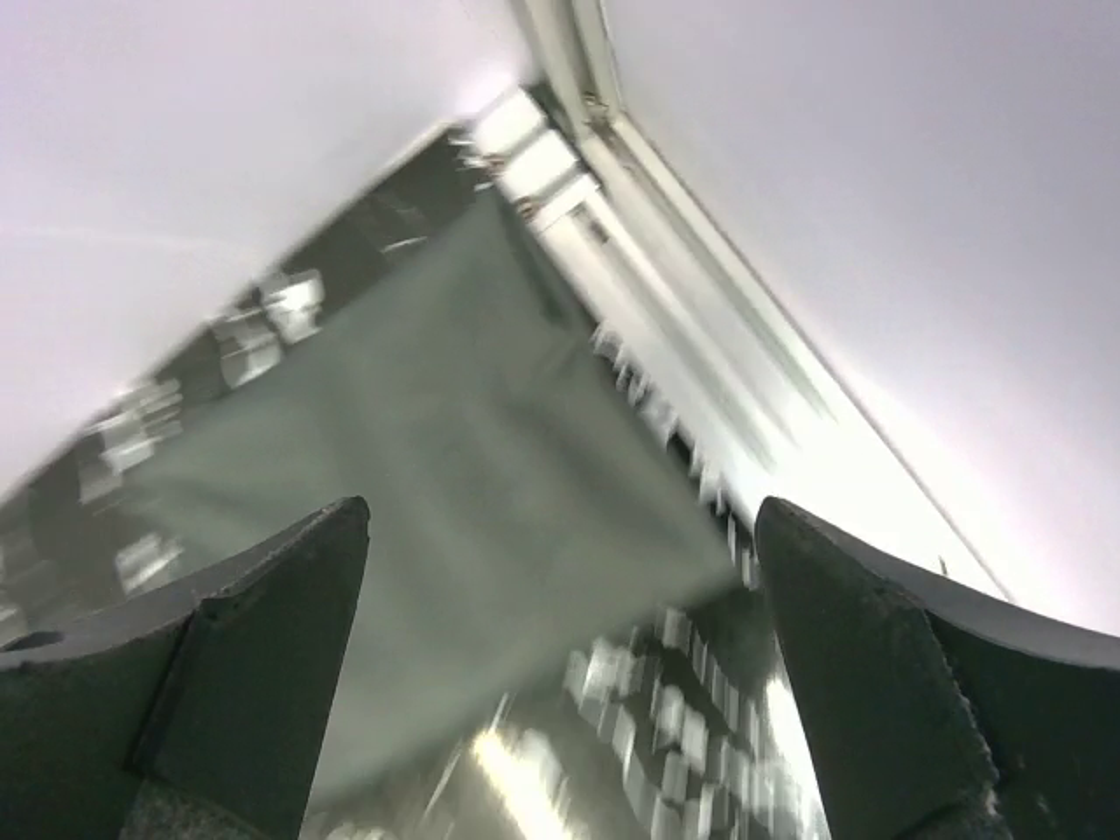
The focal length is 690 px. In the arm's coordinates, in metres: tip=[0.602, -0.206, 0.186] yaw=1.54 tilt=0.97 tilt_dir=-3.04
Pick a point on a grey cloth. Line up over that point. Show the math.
Grey cloth: at (452, 401)
Going straight down, the gripper lands at: (631, 500)
Error right in the picture ≈ -0.084 m
Error up in the picture ≈ 0.047 m
Picture right, in the arm's axes = (cos(yaw), sin(yaw)) = (cos(1.54), sin(1.54)) = (0.031, 1.000)
Picture up, in the arm's axes = (-sin(yaw), cos(yaw)) = (-1.000, 0.031)
Move = error right · picture right + error up · picture up = -0.084 · (0.031, 1.000) + 0.047 · (-1.000, 0.031) = (-0.050, -0.083) m
Goal = tip + move = (0.602, -0.206) + (-0.050, -0.083) = (0.552, -0.289) m
Distance to move = √((-0.050)² + (-0.083)²) = 0.097 m
Already lined up (within 0.02 m)? 0.097 ≥ 0.02, so no
